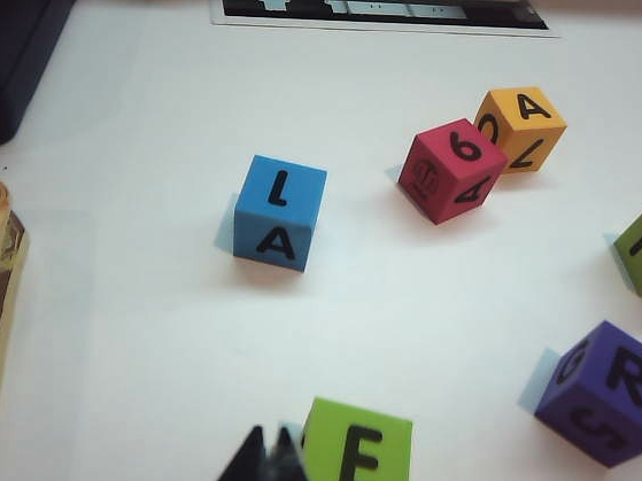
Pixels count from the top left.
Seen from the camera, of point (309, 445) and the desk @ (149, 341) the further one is the desk @ (149, 341).
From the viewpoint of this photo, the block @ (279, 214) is 12.6 inches away.
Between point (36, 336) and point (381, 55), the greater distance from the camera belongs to point (381, 55).
